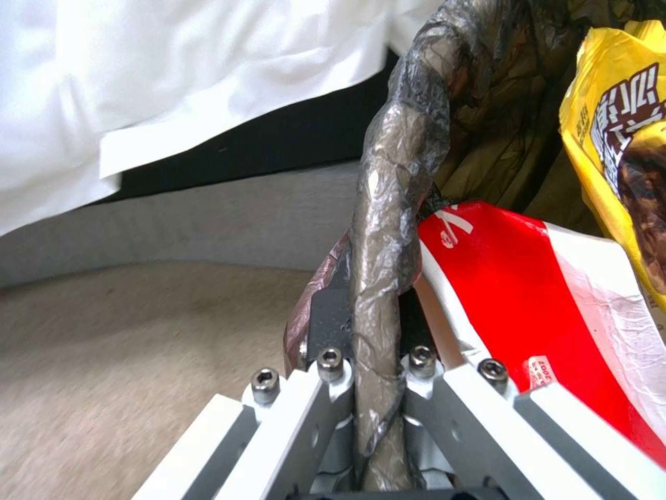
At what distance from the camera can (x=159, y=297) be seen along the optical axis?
1.734ft

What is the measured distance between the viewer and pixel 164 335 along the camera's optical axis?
0.498 meters

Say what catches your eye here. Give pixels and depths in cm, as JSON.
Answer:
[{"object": "red-and-white wrapper", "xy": [527, 291], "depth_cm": 16.7}]

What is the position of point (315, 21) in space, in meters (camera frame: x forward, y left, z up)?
(0.279, 0.014, 0.143)

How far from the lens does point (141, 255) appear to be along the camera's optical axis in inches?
20.67

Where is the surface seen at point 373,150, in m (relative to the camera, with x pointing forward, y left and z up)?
(0.122, -0.015, 0.027)

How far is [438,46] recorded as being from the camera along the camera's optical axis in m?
0.137

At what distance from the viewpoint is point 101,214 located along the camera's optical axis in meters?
0.472

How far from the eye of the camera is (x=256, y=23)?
28.7 cm

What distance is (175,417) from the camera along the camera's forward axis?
0.438 m

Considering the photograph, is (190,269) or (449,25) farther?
(190,269)

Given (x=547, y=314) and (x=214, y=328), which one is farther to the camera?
(x=214, y=328)

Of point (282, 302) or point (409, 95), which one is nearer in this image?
point (409, 95)

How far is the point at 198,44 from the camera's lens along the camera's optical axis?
0.968 feet

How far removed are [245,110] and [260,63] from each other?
0.118ft

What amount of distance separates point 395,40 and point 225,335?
370 mm

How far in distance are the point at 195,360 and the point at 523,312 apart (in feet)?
1.421

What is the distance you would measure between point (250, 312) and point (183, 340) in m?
0.099
